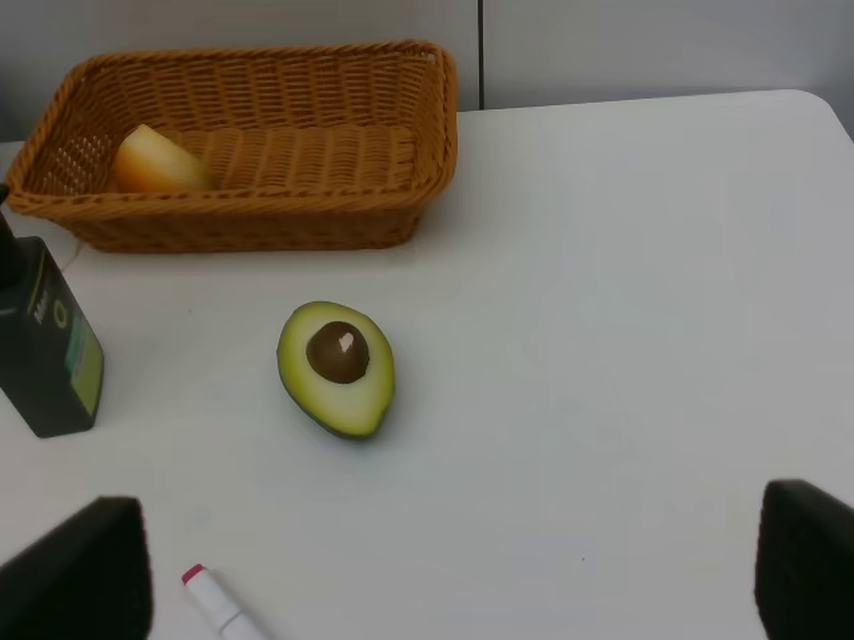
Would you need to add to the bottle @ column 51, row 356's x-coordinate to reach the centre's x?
Yes.
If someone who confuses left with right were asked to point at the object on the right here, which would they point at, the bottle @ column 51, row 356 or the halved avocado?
The bottle.
